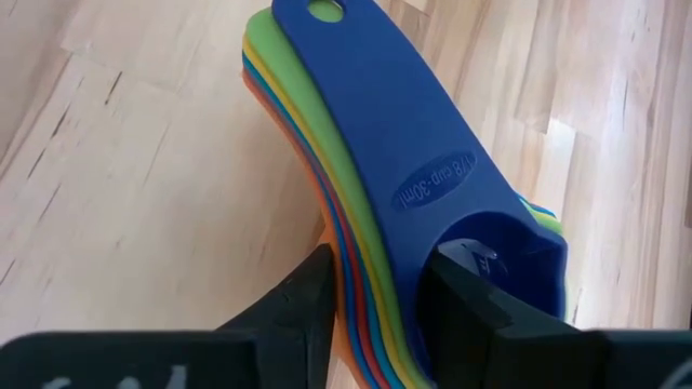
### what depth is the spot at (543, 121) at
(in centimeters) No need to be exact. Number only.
21

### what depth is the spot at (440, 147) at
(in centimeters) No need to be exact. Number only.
9

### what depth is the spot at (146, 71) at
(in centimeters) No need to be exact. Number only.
14

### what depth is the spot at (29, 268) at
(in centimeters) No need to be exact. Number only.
12

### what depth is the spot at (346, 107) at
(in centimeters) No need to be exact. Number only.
9

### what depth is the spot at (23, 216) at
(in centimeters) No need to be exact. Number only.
12

